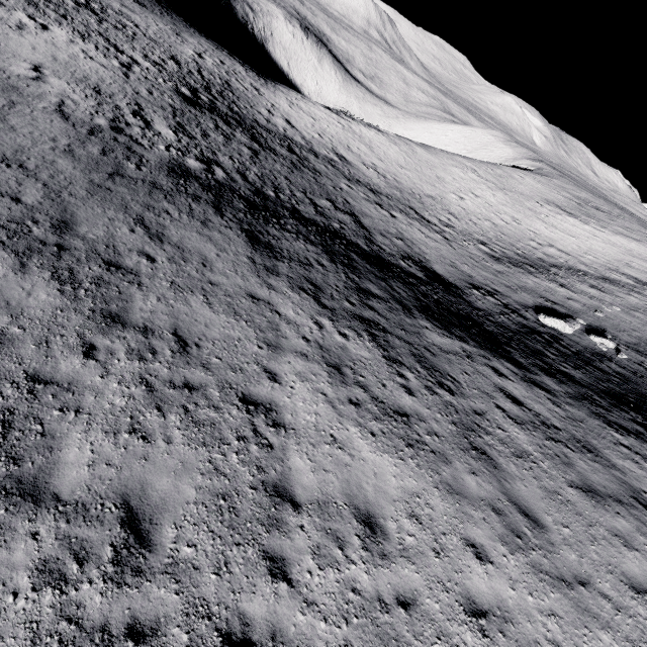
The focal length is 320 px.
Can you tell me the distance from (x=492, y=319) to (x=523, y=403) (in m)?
6.13

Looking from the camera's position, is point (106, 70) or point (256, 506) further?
point (106, 70)

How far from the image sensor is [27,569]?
4523mm

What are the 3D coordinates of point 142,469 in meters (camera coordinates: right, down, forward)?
(-3.30, 2.65, 5.88)

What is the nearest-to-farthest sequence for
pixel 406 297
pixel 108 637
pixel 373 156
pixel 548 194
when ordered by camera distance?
pixel 108 637 < pixel 406 297 < pixel 373 156 < pixel 548 194

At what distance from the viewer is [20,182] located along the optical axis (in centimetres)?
1032

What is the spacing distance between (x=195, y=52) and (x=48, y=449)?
134 ft

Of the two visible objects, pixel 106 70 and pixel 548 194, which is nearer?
pixel 106 70

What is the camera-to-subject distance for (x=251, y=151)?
22.5 m

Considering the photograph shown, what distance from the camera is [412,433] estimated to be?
852 centimetres

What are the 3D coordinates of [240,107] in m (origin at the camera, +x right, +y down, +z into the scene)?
(-7.27, -18.81, 28.19)

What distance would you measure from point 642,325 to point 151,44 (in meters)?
43.8

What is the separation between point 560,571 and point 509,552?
1170 mm

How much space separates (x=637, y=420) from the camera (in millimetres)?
12008

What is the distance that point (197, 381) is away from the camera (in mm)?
7629

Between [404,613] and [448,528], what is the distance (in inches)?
74.7

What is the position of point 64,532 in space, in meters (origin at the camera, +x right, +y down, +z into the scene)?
(-3.95, 3.18, 4.93)

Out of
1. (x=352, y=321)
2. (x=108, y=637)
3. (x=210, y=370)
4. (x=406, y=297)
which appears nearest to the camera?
(x=108, y=637)

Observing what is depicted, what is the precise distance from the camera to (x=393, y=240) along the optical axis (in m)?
21.3

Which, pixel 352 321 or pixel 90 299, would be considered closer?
pixel 90 299

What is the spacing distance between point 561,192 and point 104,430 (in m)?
59.6

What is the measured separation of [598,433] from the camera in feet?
35.2

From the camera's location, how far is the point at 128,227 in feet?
35.7
